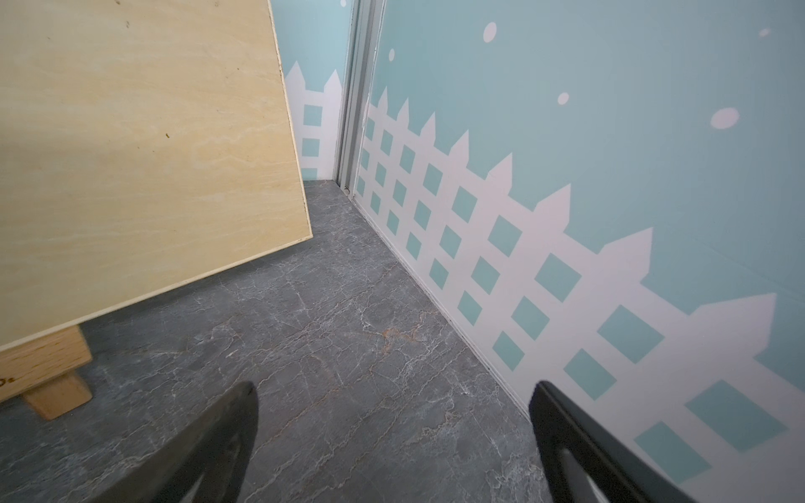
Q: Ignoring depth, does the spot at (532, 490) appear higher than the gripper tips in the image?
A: No.
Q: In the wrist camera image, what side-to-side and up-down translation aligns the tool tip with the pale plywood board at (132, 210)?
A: 17.2 cm to the left and 2.5 cm up in the gripper's frame.
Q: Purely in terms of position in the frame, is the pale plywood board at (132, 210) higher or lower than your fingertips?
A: In the frame, the pale plywood board at (132, 210) appears higher than the fingertips.
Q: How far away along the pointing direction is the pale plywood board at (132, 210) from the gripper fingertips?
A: 10.8 cm ahead.
